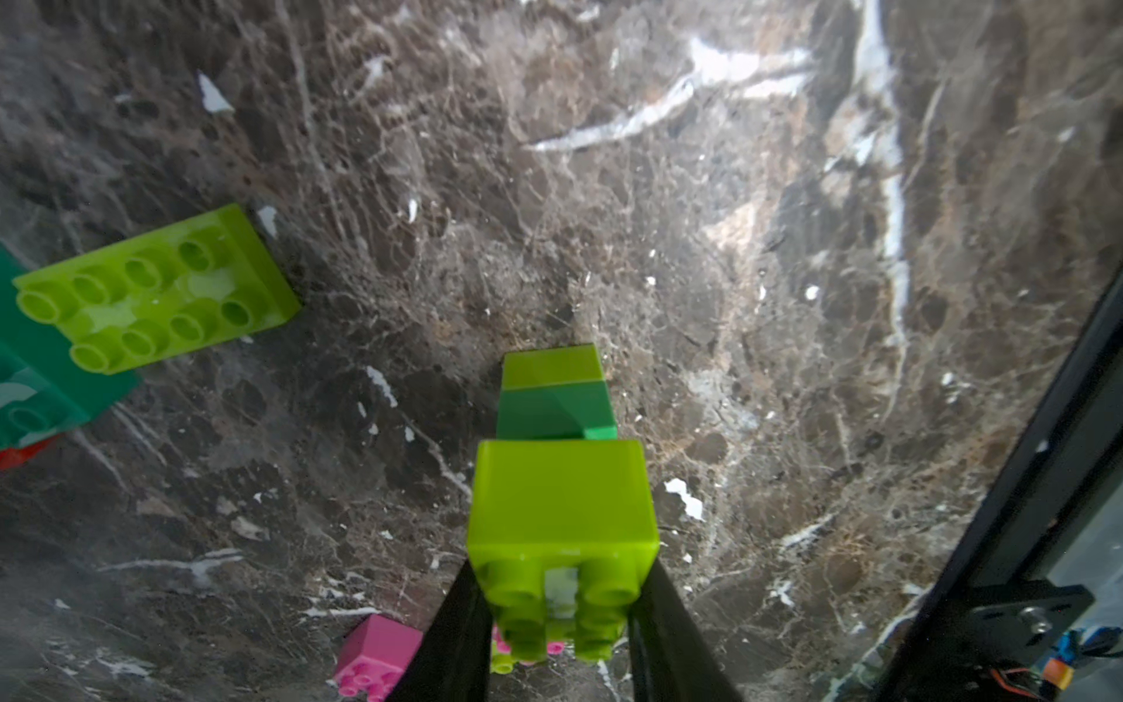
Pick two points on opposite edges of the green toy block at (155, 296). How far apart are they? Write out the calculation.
Physical size ≈ 3.3 cm
Edge pixels: (135, 236), (175, 354)
Size in the image = √((175 − 135)² + (354 − 236)²) = 125 px
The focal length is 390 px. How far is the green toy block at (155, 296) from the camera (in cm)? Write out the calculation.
Distance from the camera = focal length × physical size / size in the image = 390 × 3.3 / 125 = 10.3 cm
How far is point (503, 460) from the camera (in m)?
0.075
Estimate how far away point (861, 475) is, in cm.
17.2
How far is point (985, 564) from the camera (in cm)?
20.9
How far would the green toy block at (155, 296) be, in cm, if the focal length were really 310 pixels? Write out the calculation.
Distance from the camera = focal length × physical size / size in the image = 310 × 3.3 / 125 = 8.2 cm
